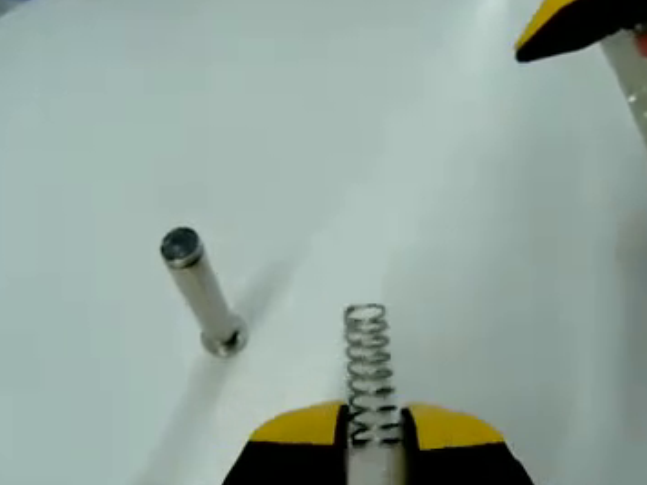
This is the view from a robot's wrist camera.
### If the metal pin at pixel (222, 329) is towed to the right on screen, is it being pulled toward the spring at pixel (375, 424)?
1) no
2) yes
2) yes

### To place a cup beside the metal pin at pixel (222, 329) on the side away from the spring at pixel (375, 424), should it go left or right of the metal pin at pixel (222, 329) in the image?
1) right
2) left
2) left

